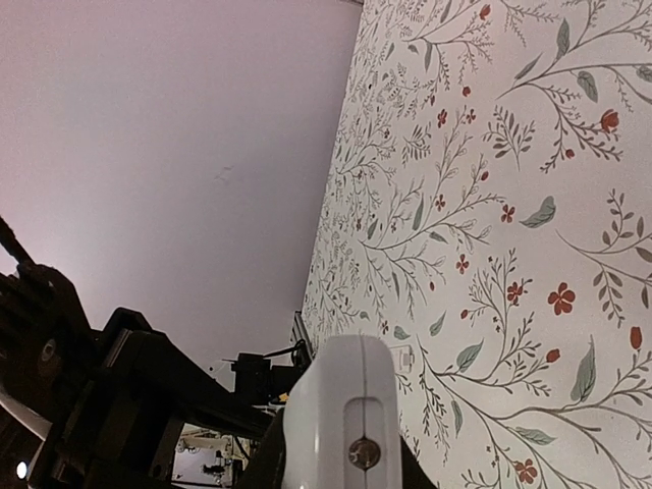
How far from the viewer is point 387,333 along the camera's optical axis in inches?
13.28

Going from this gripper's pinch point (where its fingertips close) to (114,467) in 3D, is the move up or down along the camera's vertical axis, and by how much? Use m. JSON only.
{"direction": "down", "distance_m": 0.031}

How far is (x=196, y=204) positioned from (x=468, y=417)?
25.08 inches

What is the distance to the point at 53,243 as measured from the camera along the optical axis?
618 millimetres

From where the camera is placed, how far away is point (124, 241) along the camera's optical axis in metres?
0.663

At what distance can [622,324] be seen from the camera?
11.0 cm

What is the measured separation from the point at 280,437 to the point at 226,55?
2.385 ft

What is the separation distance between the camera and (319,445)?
49 mm

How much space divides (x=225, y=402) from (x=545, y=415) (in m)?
0.157

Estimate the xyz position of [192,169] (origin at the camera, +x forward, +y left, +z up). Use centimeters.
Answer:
(66.4, 27.7, 15.0)

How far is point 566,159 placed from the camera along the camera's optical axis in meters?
0.153

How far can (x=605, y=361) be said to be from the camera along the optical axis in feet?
0.377

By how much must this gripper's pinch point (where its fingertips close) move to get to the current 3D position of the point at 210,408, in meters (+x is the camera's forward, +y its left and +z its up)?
(0.032, 0.049, -0.014)

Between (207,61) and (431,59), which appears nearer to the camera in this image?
(431,59)

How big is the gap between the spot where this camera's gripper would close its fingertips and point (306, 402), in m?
0.043

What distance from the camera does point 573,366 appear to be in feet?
0.433

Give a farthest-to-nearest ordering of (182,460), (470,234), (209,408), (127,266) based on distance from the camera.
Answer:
1. (182,460)
2. (127,266)
3. (470,234)
4. (209,408)

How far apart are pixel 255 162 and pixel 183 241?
225 millimetres

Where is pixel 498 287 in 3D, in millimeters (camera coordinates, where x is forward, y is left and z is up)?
(197, -106, -28)

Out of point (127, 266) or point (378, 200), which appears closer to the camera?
point (378, 200)

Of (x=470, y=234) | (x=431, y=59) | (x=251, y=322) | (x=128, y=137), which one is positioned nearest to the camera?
(x=470, y=234)

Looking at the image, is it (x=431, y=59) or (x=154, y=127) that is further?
(x=154, y=127)

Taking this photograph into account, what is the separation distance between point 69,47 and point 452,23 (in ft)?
2.497

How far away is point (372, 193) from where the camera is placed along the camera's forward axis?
0.433 metres

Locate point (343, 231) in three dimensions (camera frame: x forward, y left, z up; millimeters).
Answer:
(530, -25, 18)

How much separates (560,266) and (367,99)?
425mm

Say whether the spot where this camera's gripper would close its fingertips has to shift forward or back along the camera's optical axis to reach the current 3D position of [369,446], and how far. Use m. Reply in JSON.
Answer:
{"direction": "back", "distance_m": 0.044}
